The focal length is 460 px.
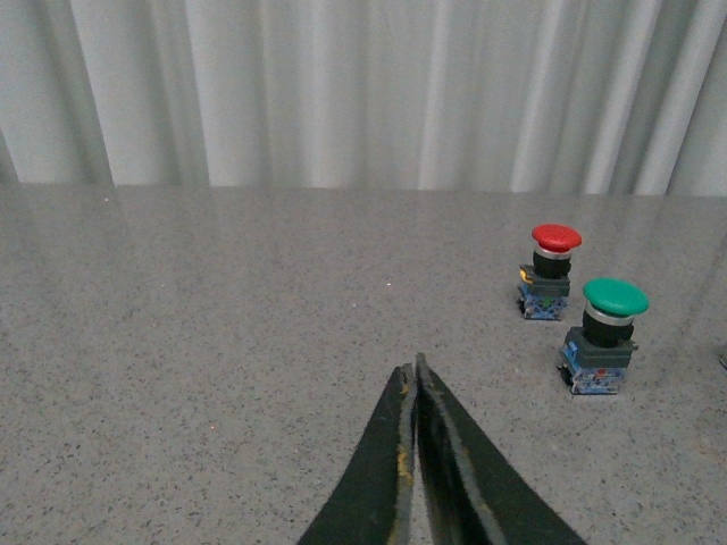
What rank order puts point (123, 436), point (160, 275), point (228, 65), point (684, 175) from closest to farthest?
point (123, 436) < point (160, 275) < point (228, 65) < point (684, 175)

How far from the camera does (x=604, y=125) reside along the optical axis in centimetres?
64.5

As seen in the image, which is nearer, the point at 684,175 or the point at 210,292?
the point at 210,292

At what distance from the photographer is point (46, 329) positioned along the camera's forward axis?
14.49 inches

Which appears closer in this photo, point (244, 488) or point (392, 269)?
point (244, 488)

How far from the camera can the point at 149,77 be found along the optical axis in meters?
0.633

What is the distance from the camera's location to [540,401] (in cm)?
30.4

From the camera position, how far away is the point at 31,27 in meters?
0.601

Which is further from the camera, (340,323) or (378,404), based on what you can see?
(340,323)

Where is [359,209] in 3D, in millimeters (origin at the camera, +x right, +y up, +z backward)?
(-5, 94, -614)

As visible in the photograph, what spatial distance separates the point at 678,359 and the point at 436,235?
27.3 cm

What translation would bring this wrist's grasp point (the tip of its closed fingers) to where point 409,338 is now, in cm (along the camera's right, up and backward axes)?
(2.8, -2.6, -26.0)

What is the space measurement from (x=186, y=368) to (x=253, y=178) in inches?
16.76

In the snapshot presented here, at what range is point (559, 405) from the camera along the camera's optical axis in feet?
0.986

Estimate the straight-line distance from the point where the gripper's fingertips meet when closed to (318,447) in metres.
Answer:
0.188

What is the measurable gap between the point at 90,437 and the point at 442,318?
0.268 meters

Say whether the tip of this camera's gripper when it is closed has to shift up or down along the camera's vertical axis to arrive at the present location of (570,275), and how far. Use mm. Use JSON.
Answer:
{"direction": "up", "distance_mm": 25}

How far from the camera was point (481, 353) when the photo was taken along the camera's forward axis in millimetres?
347

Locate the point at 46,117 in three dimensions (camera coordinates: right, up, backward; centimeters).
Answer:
(-45.9, 23.5, -65.0)

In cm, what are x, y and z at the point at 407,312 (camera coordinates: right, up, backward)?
(3.8, -2.9, -39.5)

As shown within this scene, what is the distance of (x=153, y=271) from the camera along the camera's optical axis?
45.4 cm

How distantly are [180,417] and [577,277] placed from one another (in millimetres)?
382

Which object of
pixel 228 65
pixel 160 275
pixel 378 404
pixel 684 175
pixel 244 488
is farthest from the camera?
pixel 684 175

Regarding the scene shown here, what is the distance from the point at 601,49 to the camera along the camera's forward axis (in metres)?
0.607

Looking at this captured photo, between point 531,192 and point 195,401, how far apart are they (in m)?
0.571

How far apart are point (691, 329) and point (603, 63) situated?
417mm

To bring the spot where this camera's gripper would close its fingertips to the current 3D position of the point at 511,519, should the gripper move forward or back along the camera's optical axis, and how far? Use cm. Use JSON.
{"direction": "back", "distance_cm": 4.2}
